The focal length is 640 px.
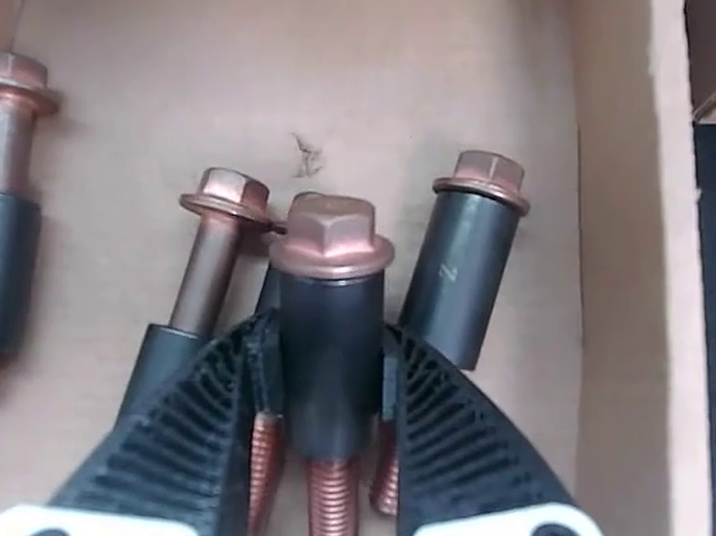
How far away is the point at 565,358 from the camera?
156mm

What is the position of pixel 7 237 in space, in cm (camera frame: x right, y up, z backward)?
(-8.1, 0.7, -14.7)

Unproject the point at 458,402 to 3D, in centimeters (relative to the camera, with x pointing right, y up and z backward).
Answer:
(1.6, -2.2, -10.7)

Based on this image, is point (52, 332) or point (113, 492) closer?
point (113, 492)

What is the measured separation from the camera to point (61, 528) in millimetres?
78

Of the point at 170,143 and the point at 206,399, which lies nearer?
the point at 206,399

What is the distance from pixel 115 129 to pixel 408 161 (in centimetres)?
7.9

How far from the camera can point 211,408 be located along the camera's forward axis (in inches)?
4.11

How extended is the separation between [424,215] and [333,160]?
27 millimetres

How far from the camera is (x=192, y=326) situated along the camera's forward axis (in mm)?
148

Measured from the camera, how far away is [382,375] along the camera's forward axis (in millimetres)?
126

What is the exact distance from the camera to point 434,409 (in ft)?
0.350

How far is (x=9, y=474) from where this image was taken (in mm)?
158

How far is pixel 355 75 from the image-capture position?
0.167m

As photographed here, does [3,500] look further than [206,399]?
Yes

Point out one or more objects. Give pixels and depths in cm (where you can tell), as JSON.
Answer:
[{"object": "copper bolt", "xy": [332, 236], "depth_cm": 11.0}, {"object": "cardboard box", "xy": [613, 189]}, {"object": "black sleeve", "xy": [332, 358], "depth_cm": 11.8}]

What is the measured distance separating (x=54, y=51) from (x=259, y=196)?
77 mm

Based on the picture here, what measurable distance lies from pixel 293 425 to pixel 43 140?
0.106 m
